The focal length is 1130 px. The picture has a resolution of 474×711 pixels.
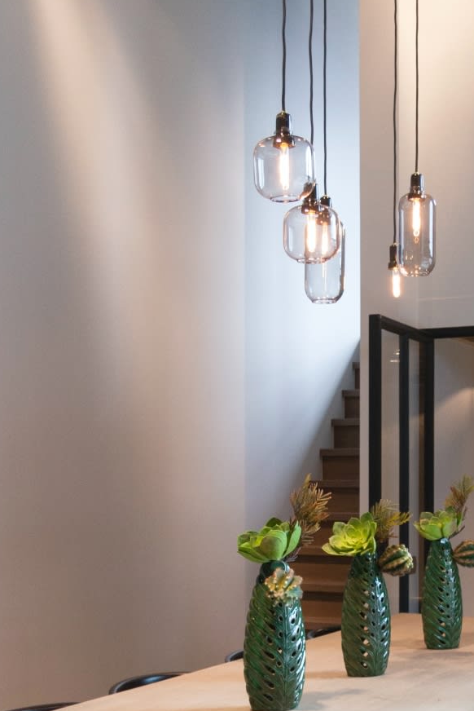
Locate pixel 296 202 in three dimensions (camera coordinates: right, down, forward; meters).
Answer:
(0.18, -0.44, 3.45)

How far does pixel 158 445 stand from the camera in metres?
5.94

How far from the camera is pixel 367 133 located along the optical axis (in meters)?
6.08

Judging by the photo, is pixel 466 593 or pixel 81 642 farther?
pixel 466 593

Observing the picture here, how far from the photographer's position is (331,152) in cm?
830

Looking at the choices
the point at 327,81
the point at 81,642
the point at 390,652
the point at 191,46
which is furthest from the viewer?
the point at 327,81

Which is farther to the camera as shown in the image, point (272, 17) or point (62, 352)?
point (272, 17)

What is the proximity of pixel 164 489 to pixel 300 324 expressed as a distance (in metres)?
2.03

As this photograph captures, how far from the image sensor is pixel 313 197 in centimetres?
350

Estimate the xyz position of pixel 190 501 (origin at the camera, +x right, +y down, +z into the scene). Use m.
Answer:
(-0.26, 0.80, 6.19)

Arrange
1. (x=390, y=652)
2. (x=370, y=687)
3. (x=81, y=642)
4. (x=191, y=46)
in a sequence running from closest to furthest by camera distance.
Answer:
(x=370, y=687) < (x=390, y=652) < (x=81, y=642) < (x=191, y=46)

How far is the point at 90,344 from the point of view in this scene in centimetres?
548

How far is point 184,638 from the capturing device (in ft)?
19.8

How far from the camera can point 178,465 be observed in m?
6.11

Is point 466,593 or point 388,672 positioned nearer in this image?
point 388,672

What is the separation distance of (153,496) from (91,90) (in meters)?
1.98

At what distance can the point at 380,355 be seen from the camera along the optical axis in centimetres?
557

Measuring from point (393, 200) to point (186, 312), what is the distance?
127 centimetres

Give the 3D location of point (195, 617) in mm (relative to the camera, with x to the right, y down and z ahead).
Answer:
(-232, 1443, 6163)

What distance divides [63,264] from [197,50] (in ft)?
6.02

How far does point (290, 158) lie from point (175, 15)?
3.34 m

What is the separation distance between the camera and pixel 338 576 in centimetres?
679

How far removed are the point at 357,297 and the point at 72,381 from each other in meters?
3.39
